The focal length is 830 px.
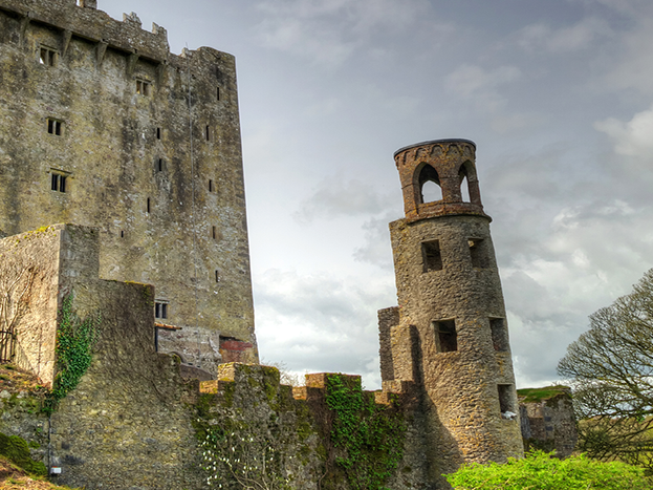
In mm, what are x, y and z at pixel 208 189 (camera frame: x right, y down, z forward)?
(-5187, -2427, 35744)

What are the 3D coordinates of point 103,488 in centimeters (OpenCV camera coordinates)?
(-470, 513, 1706)

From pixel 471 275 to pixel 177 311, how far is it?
1236cm

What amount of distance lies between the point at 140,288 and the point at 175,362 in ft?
6.54

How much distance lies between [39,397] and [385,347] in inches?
636

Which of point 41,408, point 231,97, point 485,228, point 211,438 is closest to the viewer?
point 41,408

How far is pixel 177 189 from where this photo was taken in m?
34.4

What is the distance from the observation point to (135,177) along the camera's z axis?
32811 mm

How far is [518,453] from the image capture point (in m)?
24.4

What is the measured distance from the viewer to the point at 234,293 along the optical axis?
3480 cm

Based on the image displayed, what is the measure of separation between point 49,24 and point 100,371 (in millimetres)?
18436

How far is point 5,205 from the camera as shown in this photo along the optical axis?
92.0 feet

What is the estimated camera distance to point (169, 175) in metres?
34.2

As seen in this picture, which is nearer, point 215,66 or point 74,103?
point 74,103

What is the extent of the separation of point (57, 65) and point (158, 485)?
19.3 metres

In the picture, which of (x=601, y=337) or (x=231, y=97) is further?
(x=231, y=97)

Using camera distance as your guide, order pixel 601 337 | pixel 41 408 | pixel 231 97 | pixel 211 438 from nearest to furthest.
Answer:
pixel 41 408, pixel 211 438, pixel 601 337, pixel 231 97

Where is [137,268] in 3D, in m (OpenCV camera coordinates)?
(-7.36, 0.90, 31.63)

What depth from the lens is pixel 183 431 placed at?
62.9 feet

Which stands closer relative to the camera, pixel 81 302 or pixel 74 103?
pixel 81 302

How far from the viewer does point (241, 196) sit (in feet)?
121

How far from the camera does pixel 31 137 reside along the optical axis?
2964 centimetres

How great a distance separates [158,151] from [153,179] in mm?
1373
